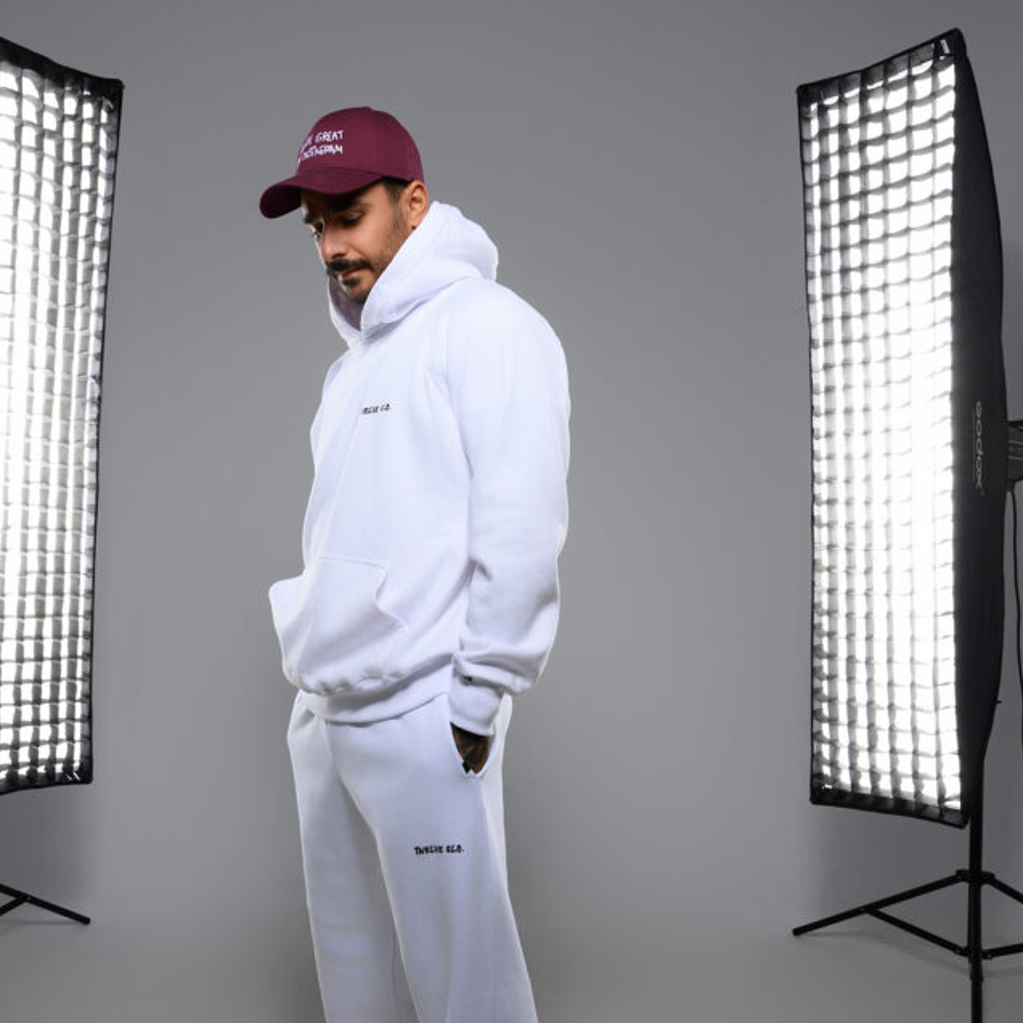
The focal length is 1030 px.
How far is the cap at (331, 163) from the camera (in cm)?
155.5
